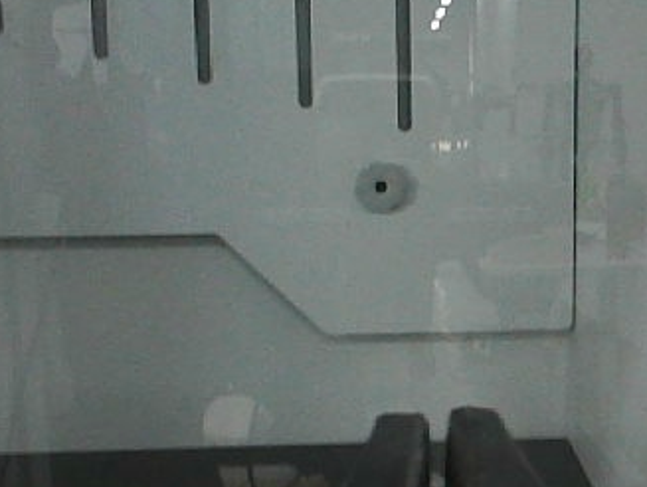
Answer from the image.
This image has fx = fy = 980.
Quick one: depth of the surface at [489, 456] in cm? 11.2
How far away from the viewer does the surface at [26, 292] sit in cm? 104.5
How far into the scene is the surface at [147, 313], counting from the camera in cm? 104.1
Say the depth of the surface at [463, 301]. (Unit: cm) 100.4
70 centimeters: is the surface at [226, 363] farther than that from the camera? yes
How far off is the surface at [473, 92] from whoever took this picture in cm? 95.9
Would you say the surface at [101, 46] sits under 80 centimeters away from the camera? no
